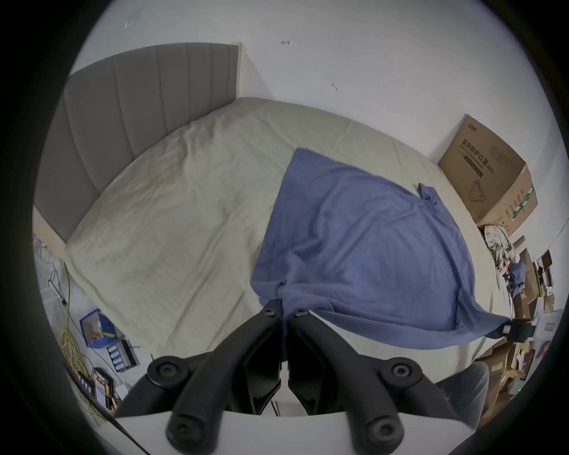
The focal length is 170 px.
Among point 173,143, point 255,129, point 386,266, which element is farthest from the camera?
point 255,129

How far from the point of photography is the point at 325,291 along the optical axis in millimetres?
224

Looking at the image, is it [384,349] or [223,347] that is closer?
[223,347]

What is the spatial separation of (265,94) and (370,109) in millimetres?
653

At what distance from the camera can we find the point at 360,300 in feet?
0.740

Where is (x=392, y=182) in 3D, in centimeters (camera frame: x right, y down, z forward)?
(33.1, -13.9, 43.7)

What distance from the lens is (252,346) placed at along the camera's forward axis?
6.0 centimetres

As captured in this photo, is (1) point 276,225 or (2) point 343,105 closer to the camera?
(1) point 276,225

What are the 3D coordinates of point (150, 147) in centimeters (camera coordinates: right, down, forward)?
(-43.6, -26.2, 39.1)

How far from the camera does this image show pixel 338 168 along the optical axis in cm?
41.9

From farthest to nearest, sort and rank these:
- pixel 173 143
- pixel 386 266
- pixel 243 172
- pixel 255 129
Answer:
pixel 255 129 → pixel 173 143 → pixel 243 172 → pixel 386 266

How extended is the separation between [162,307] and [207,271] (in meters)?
0.086

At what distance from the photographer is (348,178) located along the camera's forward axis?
15.79 inches

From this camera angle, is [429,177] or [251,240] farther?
[429,177]

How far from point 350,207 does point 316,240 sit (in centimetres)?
12.3

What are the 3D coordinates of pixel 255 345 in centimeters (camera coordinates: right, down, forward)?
(-1.3, 5.2, 6.2)

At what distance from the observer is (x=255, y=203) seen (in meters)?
0.305

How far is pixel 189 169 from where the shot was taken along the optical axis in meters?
0.337

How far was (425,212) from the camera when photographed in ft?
1.255

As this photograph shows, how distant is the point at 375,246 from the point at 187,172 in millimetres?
430

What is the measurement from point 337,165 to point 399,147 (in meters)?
0.650

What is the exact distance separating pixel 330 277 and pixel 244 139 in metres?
0.440

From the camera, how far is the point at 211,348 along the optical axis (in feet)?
0.516
